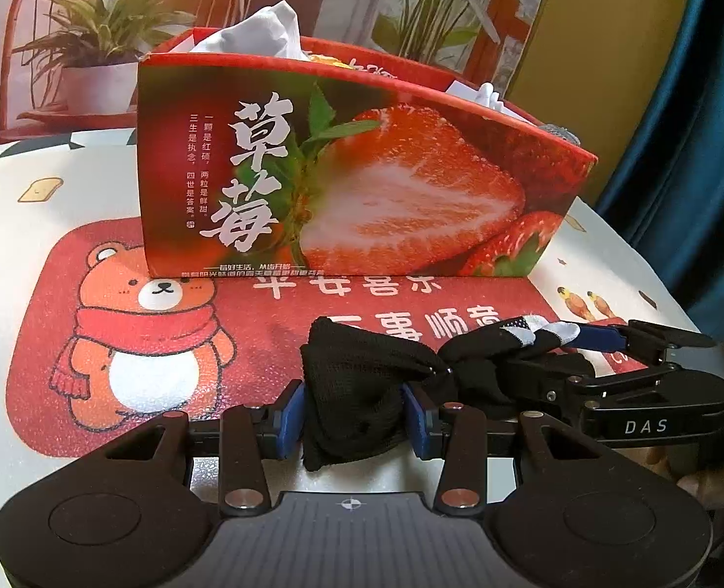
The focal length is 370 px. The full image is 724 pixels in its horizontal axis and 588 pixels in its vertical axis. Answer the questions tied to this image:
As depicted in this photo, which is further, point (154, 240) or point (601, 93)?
point (601, 93)

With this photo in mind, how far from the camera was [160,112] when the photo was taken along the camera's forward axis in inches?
5.15

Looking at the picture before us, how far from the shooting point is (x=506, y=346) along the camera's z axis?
0.19 m

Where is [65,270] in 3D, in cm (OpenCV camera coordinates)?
(-19.0, -1.7, 17.8)

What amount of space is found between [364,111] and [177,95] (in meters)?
0.09

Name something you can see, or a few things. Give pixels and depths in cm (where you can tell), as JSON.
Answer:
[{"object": "red bear mat", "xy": [138, 316], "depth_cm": 17.4}, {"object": "bench", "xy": [6, 218]}, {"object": "strawberry box", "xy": [349, 178], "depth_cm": 18.9}, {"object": "black socks", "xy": [354, 389], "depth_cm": 14.8}]

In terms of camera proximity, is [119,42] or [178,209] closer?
[178,209]

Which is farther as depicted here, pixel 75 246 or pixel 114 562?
pixel 75 246

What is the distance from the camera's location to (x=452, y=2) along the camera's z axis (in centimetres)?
46.2

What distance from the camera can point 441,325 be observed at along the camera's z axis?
0.24m

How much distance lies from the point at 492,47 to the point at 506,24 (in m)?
0.06

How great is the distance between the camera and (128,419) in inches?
5.24

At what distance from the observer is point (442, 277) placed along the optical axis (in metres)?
0.28

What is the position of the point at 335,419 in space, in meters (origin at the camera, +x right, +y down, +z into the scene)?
(-0.011, 0.052, 0.144)

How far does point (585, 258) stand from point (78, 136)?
654mm

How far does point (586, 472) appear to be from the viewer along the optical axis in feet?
0.19

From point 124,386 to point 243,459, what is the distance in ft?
0.37

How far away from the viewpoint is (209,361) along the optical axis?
17.0 cm
